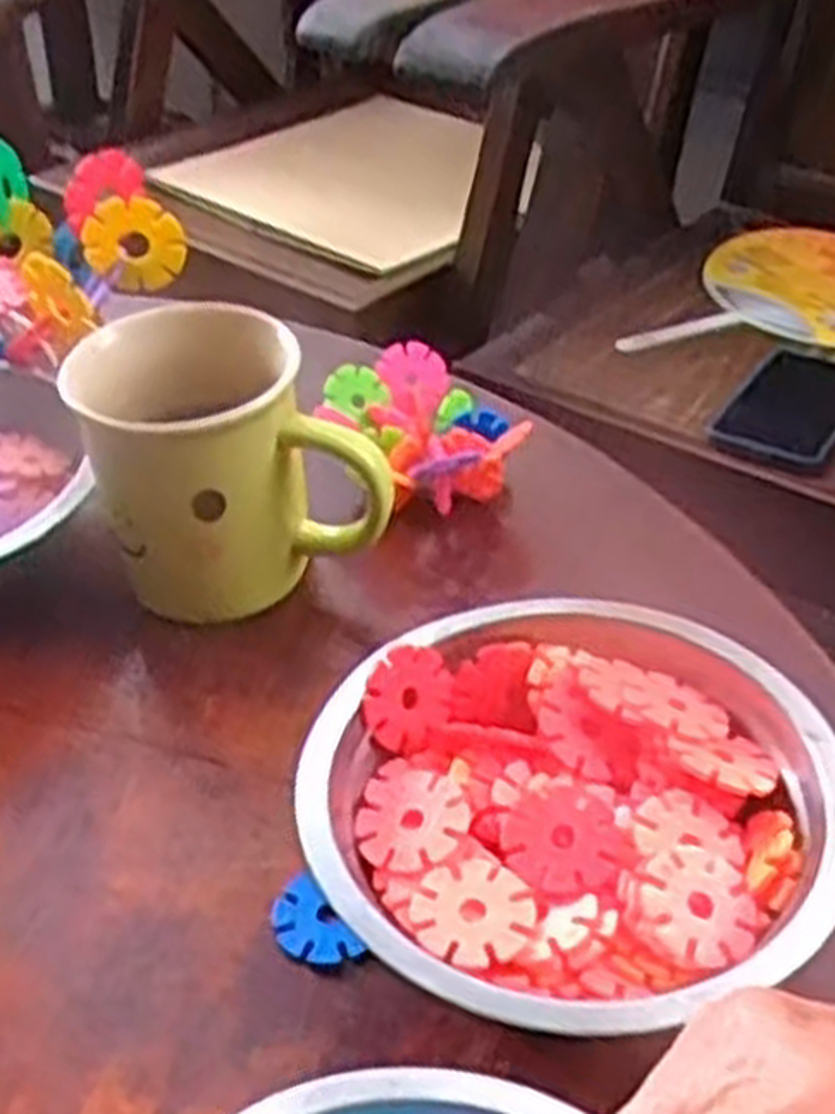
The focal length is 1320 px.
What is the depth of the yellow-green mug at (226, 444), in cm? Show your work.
Opposite edges: (160, 305), (272, 607)
Actual size ≈ 11.7 cm
Size in pixels = √((272 − 160)² + (607 − 305)²) = 322 px
Distance from the camera = focal length × actual size / size in pixels = 1320 × 11.7 / 322 = 48.0 cm
